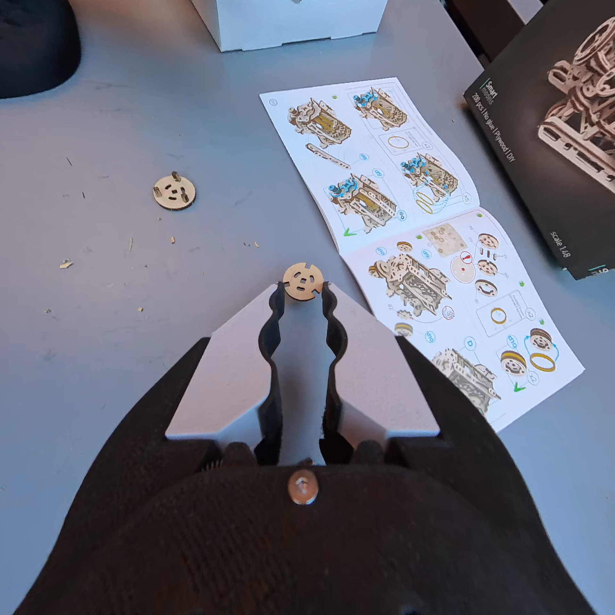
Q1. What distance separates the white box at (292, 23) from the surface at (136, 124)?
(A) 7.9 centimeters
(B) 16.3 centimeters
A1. B

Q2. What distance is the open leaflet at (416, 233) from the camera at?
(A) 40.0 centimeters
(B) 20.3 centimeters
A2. B

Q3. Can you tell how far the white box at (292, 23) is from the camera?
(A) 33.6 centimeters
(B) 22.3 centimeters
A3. B

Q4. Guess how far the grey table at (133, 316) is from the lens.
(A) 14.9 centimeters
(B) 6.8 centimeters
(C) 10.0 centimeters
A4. A

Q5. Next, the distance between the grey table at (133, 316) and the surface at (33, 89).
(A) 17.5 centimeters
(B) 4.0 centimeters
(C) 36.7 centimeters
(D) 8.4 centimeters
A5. A

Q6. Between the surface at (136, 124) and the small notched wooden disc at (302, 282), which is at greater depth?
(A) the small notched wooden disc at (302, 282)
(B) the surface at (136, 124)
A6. B

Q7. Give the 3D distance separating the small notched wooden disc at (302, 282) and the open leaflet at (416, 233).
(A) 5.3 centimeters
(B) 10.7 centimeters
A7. B

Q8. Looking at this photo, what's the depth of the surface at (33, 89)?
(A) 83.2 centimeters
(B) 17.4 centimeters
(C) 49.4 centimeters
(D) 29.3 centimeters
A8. B

